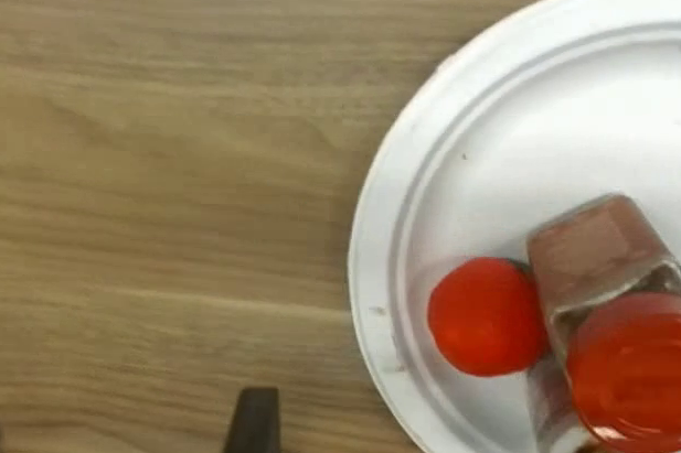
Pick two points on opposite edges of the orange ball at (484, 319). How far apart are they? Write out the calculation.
Real size ≈ 4.4 cm
Endpoints: (471, 259), (497, 375)
Size in pixels = √((497 - 471)² + (375 - 259)²) = 119 px
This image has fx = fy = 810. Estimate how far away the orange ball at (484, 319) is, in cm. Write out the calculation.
Depth = focal length × real size / size in pixels = 810 × 4.4 / 119 = 29.9 cm
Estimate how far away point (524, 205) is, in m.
0.311
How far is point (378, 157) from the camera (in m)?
0.292
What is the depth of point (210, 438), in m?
0.373
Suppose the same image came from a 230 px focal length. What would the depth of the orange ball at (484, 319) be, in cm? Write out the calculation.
Depth = focal length × real size / size in pixels = 230 × 4.4 / 119 = 8.5 cm
